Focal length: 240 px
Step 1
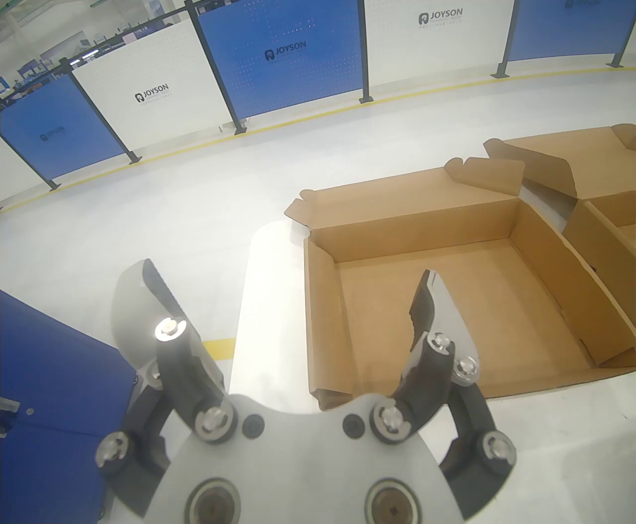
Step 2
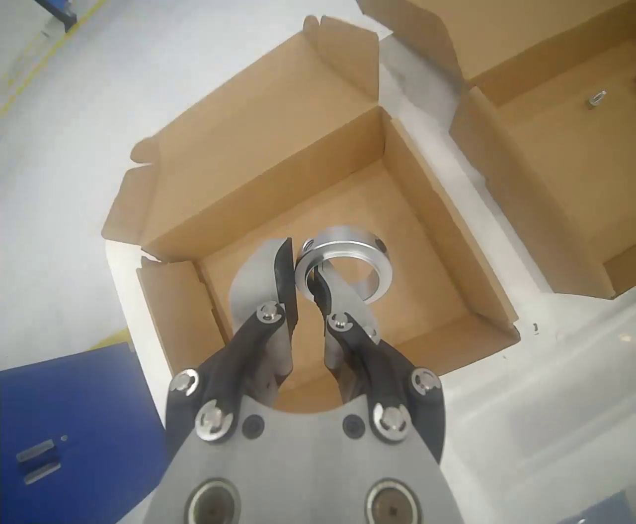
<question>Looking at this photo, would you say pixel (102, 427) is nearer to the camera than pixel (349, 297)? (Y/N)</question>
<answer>N</answer>
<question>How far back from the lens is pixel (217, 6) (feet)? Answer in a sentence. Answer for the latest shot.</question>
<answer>Along the camera's viewing axis, pixel (217, 6) is 4.2 feet out.</answer>
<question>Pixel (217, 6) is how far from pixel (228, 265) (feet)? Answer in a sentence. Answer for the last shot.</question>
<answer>Pixel (228, 265) and pixel (217, 6) sit about 6.1 feet from each other.</answer>
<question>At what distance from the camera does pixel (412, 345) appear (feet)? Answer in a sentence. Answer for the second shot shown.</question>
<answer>The range from the camera to pixel (412, 345) is 0.8 feet.</answer>
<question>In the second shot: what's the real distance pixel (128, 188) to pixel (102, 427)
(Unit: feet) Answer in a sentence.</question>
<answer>Between pixel (128, 188) and pixel (102, 427), the distance is 3.3 feet.</answer>
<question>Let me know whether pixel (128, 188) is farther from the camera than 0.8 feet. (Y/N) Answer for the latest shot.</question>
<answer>Y</answer>
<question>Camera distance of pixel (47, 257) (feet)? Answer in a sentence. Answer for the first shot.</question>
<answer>The distance from the camera to pixel (47, 257) is 6.9 feet.</answer>
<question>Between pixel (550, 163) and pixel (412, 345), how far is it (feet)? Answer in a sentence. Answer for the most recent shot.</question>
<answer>In the real scene, pixel (412, 345) and pixel (550, 163) are separated by 0.8 feet, point to point.</answer>
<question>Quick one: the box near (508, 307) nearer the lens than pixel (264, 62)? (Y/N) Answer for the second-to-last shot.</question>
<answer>Y</answer>
